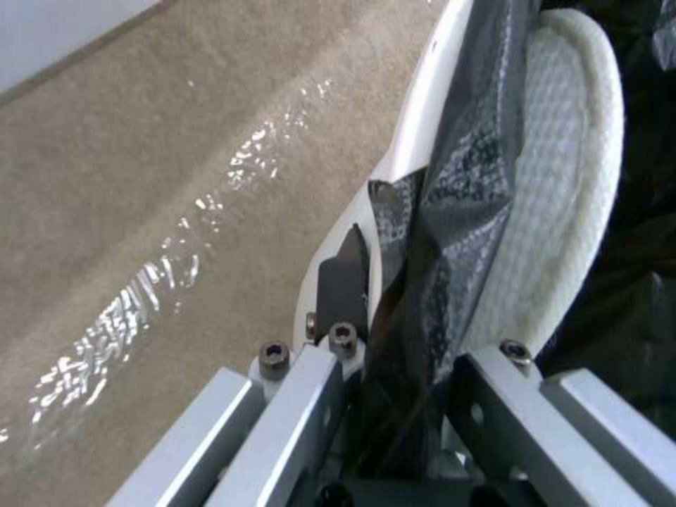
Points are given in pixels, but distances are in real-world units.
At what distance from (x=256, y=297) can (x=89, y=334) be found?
15.7cm

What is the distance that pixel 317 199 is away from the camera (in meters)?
0.45

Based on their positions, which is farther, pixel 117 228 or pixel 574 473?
pixel 117 228

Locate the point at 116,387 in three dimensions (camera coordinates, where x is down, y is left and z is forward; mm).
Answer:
(95, 204, 315)

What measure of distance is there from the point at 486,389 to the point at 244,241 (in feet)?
1.13

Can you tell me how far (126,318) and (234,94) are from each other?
23.1 cm

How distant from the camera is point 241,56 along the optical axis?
17.43 inches

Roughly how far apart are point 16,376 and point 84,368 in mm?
46

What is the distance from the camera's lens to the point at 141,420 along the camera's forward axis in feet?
1.04

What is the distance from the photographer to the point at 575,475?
62 mm

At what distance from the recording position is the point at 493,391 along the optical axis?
82 mm

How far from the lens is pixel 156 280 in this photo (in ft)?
1.14

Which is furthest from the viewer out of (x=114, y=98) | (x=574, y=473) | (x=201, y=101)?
(x=201, y=101)

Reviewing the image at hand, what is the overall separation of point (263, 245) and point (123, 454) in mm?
202

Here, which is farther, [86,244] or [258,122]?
[258,122]

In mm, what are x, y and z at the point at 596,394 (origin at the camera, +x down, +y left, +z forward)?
(24, -59, 77)

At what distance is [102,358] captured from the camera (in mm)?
316

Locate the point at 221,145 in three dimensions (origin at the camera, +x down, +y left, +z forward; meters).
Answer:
(-0.094, 0.137, 0.408)

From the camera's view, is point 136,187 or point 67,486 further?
point 136,187

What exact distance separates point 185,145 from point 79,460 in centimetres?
24.9

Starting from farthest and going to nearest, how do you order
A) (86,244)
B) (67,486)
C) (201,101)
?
(201,101)
(86,244)
(67,486)

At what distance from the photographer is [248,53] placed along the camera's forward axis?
17.63 inches

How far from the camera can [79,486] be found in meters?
0.29
